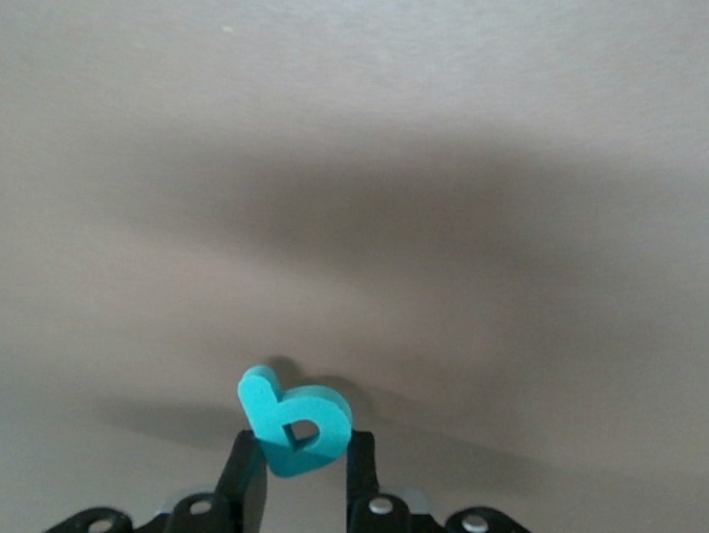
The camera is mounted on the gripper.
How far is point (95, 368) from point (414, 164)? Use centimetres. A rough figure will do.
12 centimetres
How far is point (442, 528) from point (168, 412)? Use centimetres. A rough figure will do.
10 centimetres
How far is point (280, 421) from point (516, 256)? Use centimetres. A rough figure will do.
8 centimetres
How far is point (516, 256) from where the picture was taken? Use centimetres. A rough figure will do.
15 centimetres
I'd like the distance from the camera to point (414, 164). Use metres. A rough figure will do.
0.14 metres
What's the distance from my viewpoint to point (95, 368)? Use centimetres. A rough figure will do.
17 centimetres
